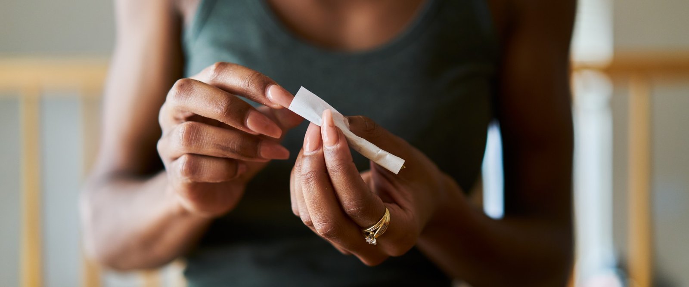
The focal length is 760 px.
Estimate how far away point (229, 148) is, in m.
0.44
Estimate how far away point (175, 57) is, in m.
0.64
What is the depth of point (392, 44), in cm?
61.6
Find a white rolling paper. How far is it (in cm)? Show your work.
Position in the image: (357, 143)
Edges: (295, 96), (398, 169)
Size in the image = sqrt((398 - 295)^2 + (169 - 96)^2) = 126 px
Real size: about 7.2 cm
Distance = focal length * real size / size in the image = 760 * 7.2 / 126 = 43.4 cm
